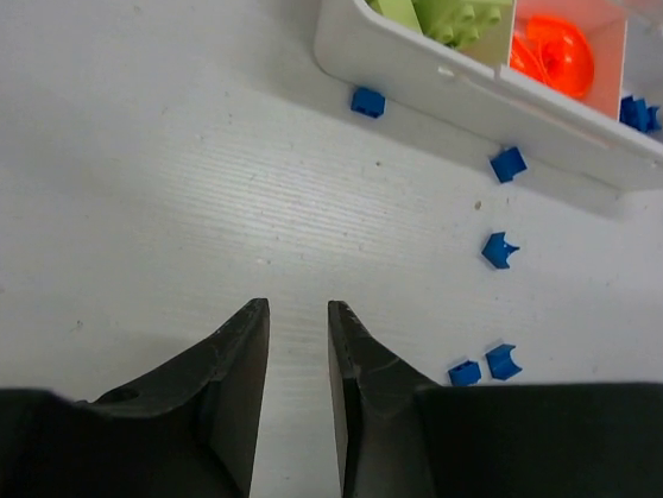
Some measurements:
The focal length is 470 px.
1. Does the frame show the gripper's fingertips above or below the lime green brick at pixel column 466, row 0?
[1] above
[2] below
2
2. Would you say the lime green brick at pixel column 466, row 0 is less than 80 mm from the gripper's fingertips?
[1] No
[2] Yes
1
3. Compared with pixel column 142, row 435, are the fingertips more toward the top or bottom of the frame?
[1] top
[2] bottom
1
